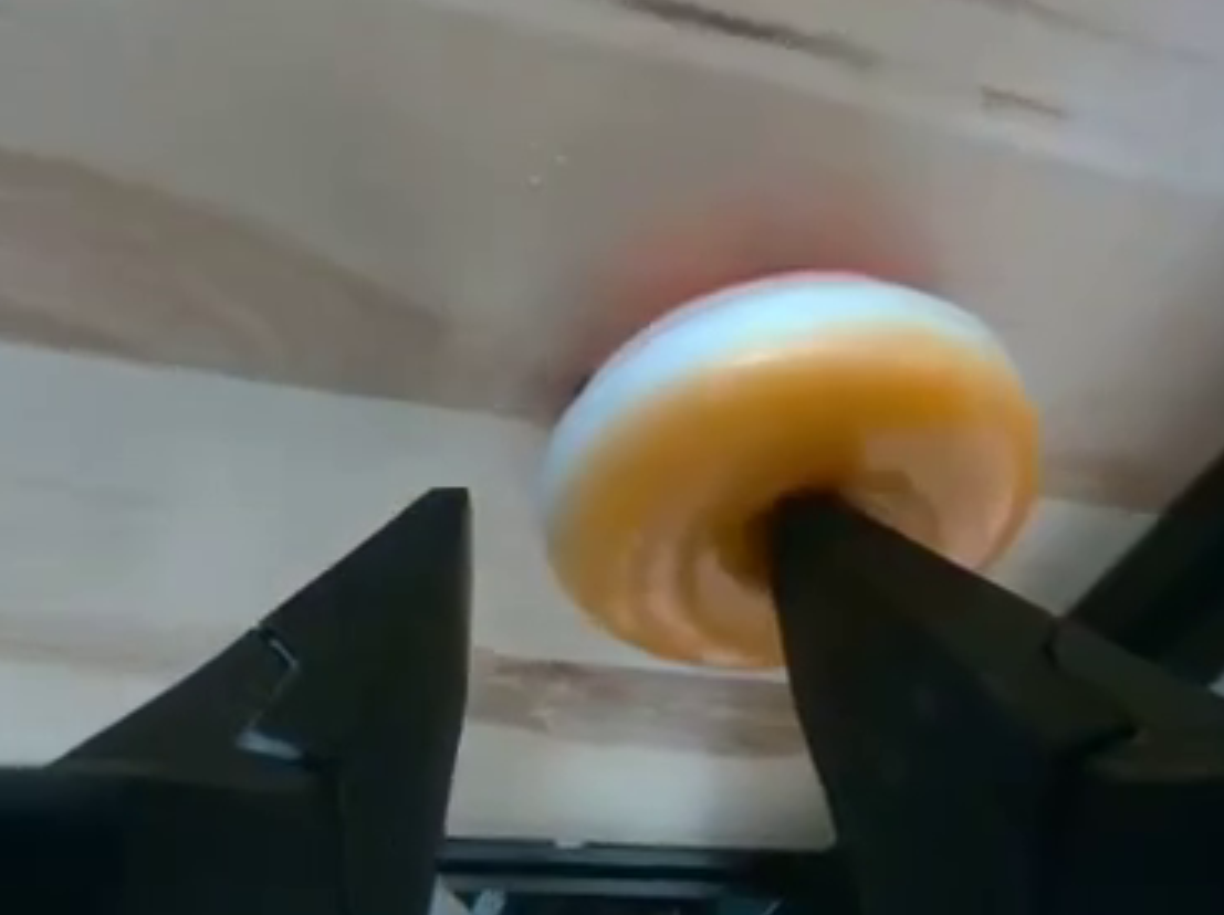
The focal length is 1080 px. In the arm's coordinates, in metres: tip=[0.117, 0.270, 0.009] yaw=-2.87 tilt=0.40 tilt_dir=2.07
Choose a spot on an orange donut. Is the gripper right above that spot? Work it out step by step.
Orange donut: pixel (817, 449)
Spot straight below the gripper: (645, 544)
Error right in the image ~ 0.015 m
Error up in the image ~ 0.013 m
Image right, in the arm's axes = (cos(yaw), sin(yaw)) = (cos(-2.87), sin(-2.87)) = (-0.963, -0.268)
Image up, in the arm's axes = (-sin(yaw), cos(yaw)) = (0.268, -0.963)
Move = error right * image right + error up * image up = 0.015 * (-0.963, -0.268) + 0.013 * (0.268, -0.963) = (-0.011, -0.017) m
Goal = tip + move = (0.117, 0.270) + (-0.011, -0.017) = (0.106, 0.253) m
Distance to move = sqrt((-0.011)**2 + (-0.017)**2) = 0.02025 m
Lined up (within 0.02 m)? 0.02025 >= 0.02, so no
